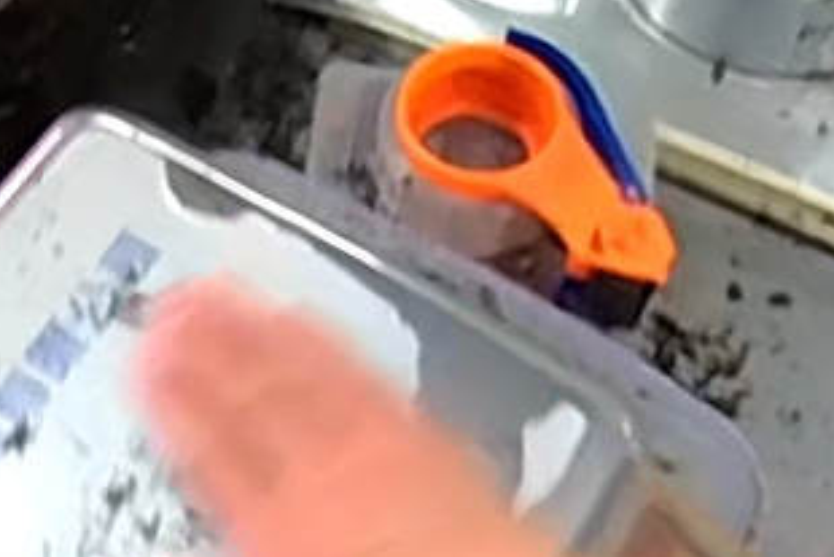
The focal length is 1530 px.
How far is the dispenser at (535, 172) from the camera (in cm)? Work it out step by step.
Endpoints: (400, 76), (674, 266)
True span ~ 16.1 cm
Apparent span = sqrt((674 - 400)**2 + (266 - 76)**2) = 333 px
Depth = focal length * true span / apparent span = 1530 * 16.1 / 333 = 74.0 cm
